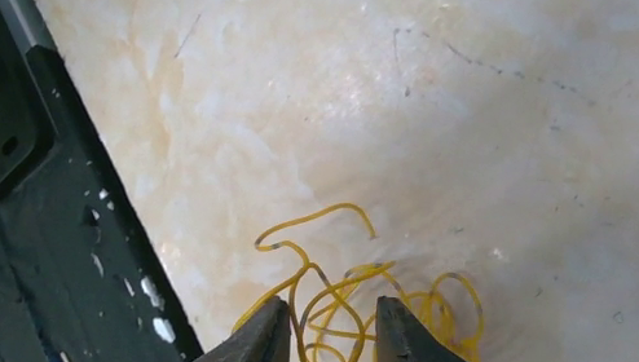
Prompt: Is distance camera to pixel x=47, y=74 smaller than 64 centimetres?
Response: yep

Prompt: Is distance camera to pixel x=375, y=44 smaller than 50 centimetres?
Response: yep

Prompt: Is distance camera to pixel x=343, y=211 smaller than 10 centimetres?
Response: nope

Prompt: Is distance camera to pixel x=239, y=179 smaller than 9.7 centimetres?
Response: nope

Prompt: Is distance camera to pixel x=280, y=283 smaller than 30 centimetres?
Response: yep

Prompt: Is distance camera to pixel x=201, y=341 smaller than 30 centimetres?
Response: yep

